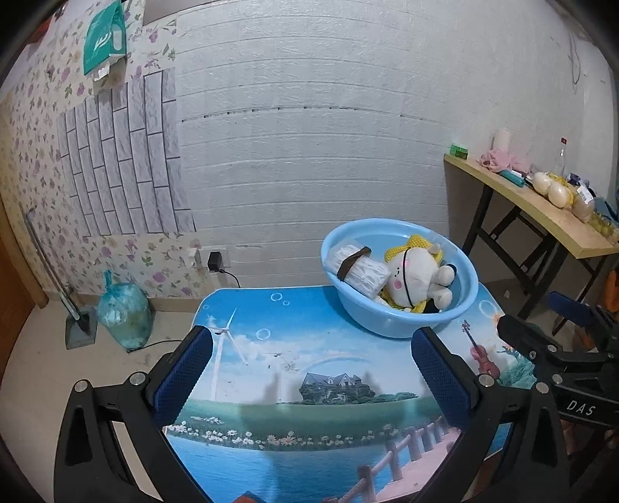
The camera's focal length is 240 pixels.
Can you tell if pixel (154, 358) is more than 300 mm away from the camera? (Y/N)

Y

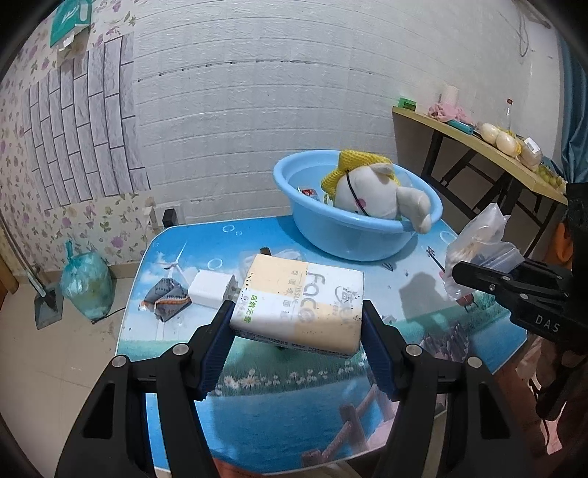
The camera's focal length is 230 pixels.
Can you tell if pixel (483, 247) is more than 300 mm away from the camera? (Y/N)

N

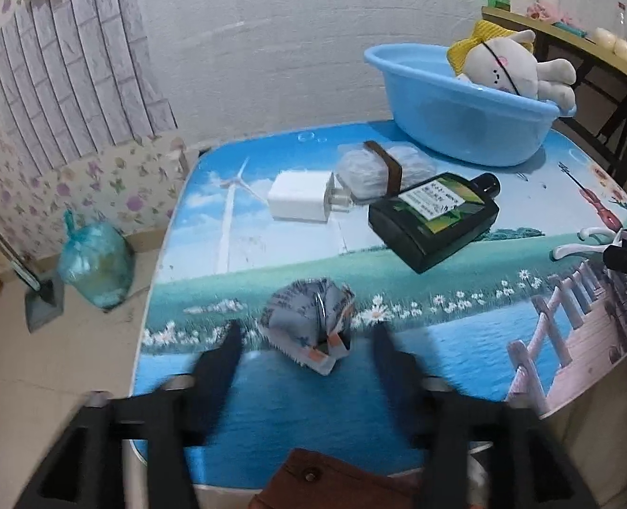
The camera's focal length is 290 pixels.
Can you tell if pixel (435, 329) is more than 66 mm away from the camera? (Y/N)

Y

